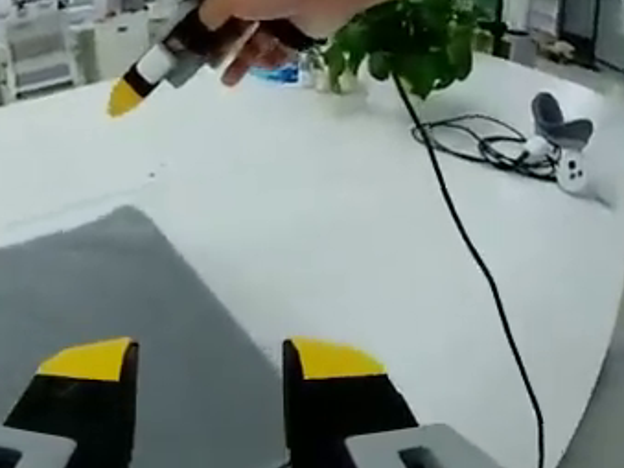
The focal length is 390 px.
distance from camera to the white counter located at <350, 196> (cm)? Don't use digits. Fifty-two centimetres.
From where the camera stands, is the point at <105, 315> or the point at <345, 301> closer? The point at <105, 315>.
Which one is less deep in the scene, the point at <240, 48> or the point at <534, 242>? The point at <240, 48>.
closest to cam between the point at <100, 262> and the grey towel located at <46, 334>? The grey towel located at <46, 334>.
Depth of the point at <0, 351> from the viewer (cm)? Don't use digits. Twenty-five centimetres.
